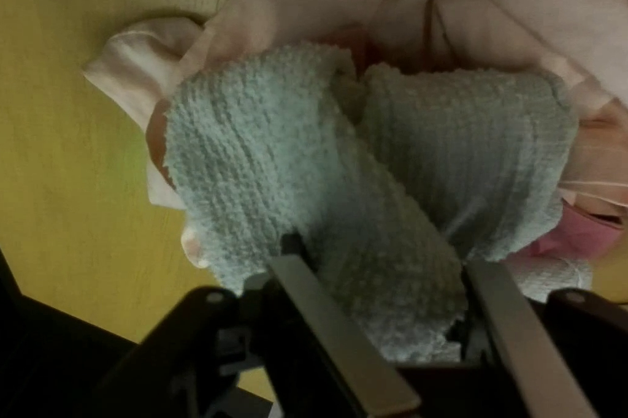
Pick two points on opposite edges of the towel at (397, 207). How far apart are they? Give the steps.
Actual size ≈ 14.5 cm
Opposite edges: (172, 179), (552, 227)
Size in the image = √((552 − 172)² + (227 − 179)²) = 383 px
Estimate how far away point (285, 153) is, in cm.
15.3
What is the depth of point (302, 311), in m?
0.10
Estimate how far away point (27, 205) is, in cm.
45.2
